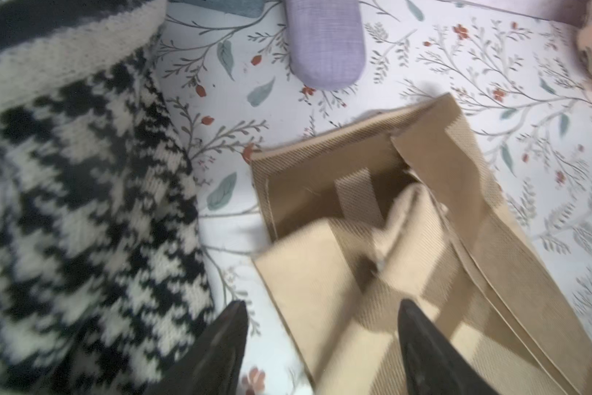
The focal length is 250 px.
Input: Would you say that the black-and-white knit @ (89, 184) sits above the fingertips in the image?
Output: Yes.
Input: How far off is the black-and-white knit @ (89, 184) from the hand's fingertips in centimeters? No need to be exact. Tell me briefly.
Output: It's 12 cm.
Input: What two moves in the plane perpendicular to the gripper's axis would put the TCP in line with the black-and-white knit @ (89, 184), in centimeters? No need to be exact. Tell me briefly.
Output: Move the gripper 11 cm left and 4 cm up.
